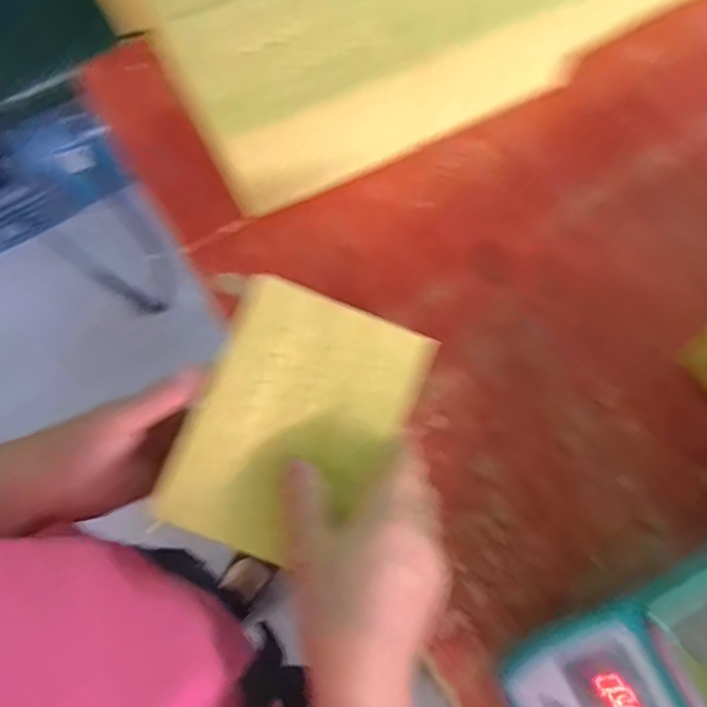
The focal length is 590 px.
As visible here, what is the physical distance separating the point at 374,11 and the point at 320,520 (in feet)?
1.232

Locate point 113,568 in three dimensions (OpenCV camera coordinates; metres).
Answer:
(-0.136, 0.122, 0.334)

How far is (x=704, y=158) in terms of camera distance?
21.68 inches

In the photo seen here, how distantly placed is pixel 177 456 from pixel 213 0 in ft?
1.127

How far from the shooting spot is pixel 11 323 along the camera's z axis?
69.53 inches

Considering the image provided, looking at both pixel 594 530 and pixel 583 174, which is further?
pixel 583 174

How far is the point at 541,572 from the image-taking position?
1.450 feet

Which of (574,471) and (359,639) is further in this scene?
(574,471)

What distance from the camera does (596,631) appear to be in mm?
372

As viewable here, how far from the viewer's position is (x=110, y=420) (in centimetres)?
35.6

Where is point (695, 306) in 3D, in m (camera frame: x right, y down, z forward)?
(0.282, -0.039, 0.484)

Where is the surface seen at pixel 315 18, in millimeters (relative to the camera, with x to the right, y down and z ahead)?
(-29, -257, 450)

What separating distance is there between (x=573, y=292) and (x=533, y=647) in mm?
273

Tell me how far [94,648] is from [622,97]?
2.001ft

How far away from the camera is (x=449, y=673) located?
42.4 centimetres

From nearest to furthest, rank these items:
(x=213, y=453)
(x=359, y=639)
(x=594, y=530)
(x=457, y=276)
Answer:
1. (x=359, y=639)
2. (x=213, y=453)
3. (x=594, y=530)
4. (x=457, y=276)

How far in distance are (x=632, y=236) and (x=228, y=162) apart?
0.347 m

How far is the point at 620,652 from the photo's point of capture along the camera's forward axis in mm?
360

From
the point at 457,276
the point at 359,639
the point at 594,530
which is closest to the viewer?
the point at 359,639

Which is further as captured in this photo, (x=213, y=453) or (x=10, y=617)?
(x=213, y=453)

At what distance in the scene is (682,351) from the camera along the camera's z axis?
0.472m

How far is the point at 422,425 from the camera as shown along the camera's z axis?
465 mm

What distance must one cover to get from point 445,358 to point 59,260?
153.0cm
